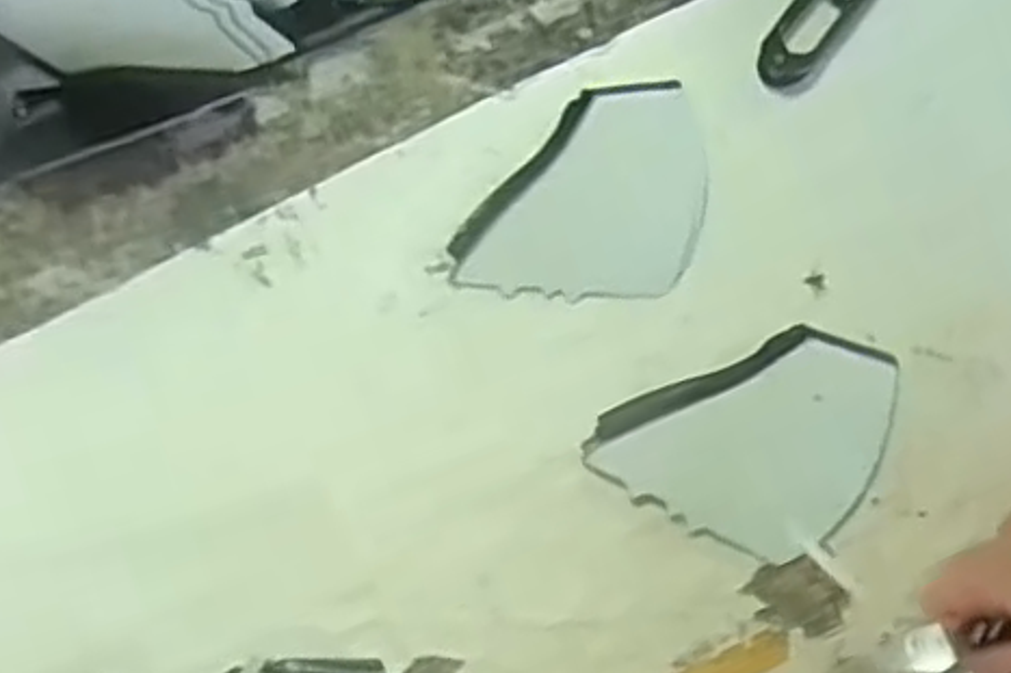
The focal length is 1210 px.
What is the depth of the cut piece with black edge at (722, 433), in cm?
37.2
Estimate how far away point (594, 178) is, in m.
0.389
